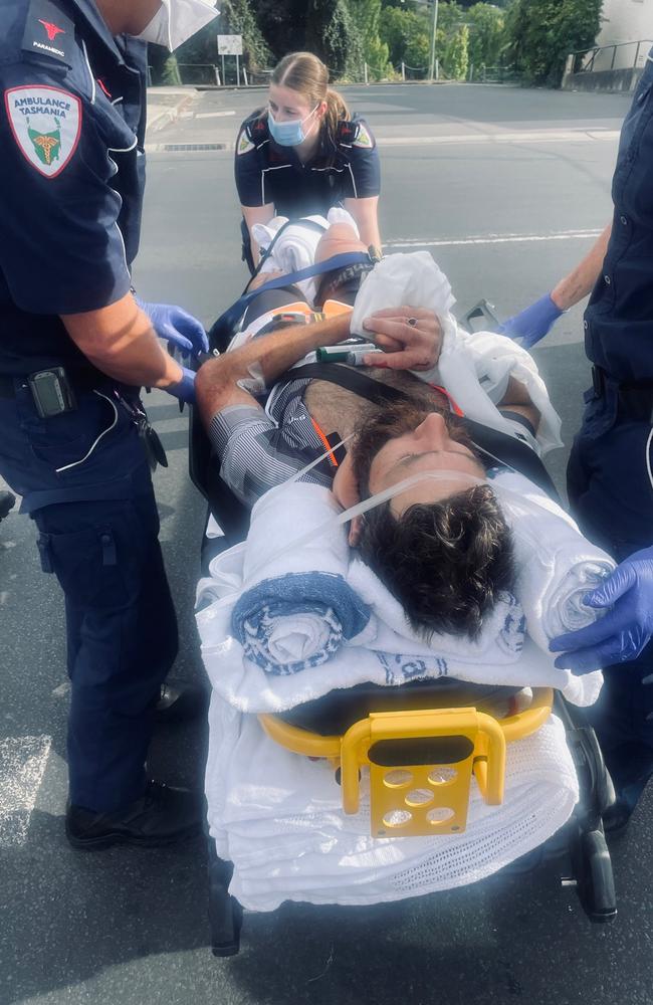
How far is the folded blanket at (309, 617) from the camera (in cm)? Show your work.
Edge pixels: (230, 620), (369, 620)
Real size ≈ 20.3 cm
Apparent size = 369 − 230 = 139 px
Focal length ≈ 700 px
Depth = focal length × real size / apparent size = 700 × 20.3 / 139 = 102.2 cm
